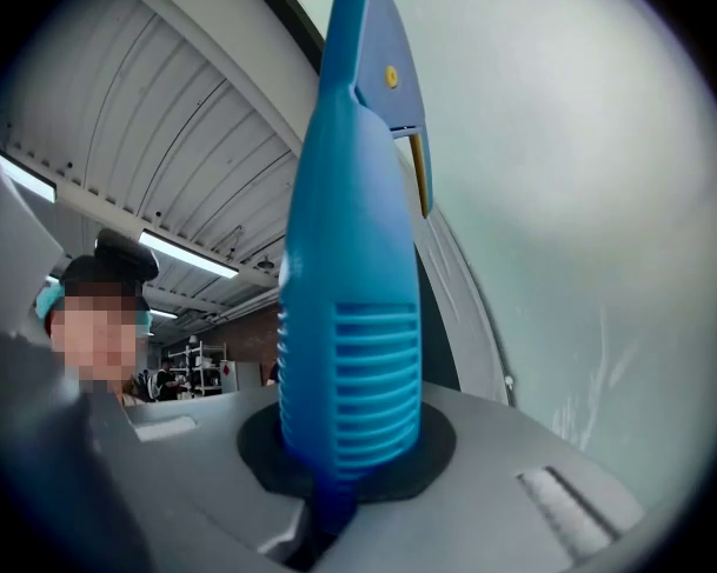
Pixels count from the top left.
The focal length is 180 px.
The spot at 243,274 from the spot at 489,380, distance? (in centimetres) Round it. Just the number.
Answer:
280
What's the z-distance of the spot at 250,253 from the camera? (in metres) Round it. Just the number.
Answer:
2.17
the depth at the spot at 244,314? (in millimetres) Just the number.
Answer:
3215
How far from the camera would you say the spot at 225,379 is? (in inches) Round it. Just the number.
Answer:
93
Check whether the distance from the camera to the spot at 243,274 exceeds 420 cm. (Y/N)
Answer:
N.
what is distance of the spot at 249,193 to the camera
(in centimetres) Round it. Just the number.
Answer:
138
